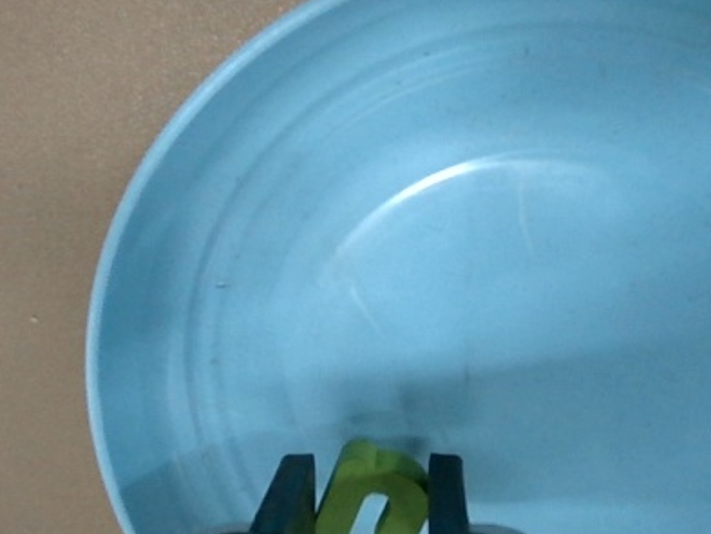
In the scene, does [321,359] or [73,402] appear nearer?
[321,359]

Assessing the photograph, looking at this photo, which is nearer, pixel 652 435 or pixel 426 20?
pixel 426 20

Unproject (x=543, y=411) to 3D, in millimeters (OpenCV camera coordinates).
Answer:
(44, 34, 160)

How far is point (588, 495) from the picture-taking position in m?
0.164

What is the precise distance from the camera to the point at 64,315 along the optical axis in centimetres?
18.9

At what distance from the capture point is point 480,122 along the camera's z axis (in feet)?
0.468

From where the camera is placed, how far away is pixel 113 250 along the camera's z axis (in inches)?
5.78

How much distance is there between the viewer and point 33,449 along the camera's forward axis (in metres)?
0.205

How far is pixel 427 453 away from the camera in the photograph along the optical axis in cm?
17.0

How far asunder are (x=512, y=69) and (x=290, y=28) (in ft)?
0.145

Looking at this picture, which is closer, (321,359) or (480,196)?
(480,196)

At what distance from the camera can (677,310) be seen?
146 mm

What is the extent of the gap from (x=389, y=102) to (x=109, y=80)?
0.068m

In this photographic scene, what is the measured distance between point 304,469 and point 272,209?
0.058m

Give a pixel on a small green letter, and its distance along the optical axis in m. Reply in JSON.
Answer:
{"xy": [375, 475], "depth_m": 0.153}

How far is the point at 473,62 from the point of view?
137 mm

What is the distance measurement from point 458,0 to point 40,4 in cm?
9.8

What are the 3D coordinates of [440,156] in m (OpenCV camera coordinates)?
(0.018, -0.023, 0.148)
